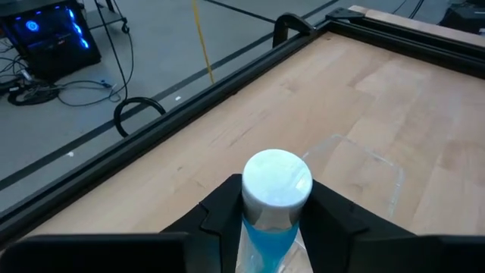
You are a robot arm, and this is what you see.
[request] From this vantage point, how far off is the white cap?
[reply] Around 8.6 centimeters
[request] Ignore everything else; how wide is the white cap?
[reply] Around 2.4 centimeters
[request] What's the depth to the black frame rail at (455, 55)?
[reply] Around 39.3 centimeters
